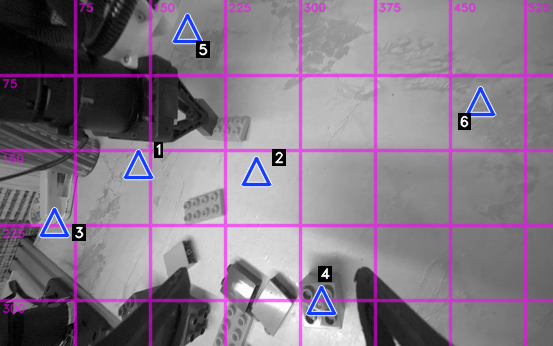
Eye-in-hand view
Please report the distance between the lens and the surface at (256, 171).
In camera coordinates, the surface at (256, 171) has a depth of 26.3 cm.

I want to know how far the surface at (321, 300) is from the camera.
Looking through the camera, the surface at (321, 300) is about 16.6 cm away.

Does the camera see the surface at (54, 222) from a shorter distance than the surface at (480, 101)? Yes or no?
no

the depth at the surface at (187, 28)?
The camera is separated from the surface at (187, 28) by 40.5 cm.

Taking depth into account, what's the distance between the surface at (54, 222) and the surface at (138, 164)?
The distance from the surface at (54, 222) to the surface at (138, 164) is 27.4 cm.

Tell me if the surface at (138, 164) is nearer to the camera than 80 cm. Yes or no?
yes

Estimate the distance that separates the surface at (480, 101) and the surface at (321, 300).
Going straight from the surface at (480, 101) to the surface at (321, 300) covers 22.6 cm.

